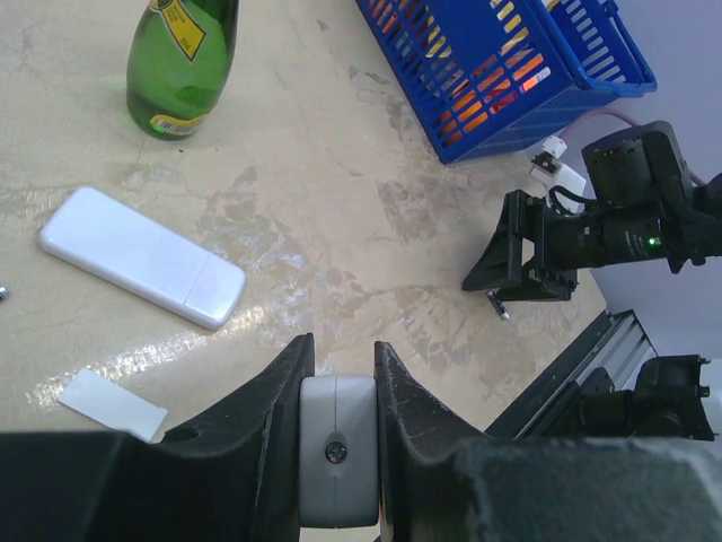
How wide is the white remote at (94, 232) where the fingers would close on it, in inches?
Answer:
About 2.1 inches across.
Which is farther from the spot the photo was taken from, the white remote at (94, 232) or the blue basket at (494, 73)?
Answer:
The blue basket.
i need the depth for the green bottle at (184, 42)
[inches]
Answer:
Approximately 11.4 inches.
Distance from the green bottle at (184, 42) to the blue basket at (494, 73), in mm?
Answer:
Roughly 354 millimetres in a straight line.
